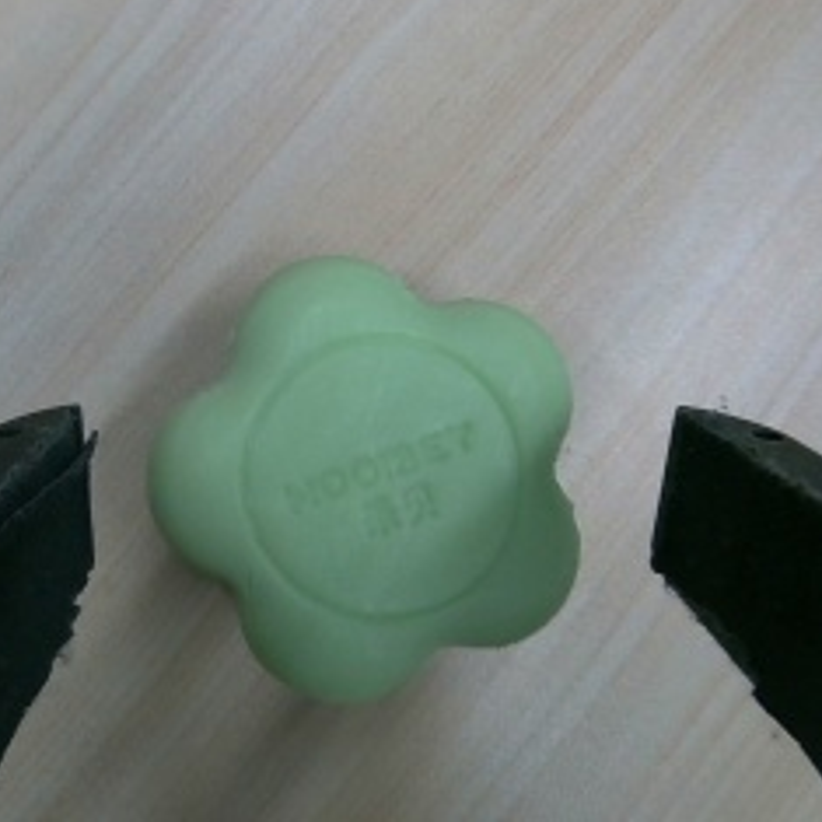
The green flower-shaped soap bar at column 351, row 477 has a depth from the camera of 10.3 cm.
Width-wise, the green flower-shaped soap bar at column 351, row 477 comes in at 5.7 cm.
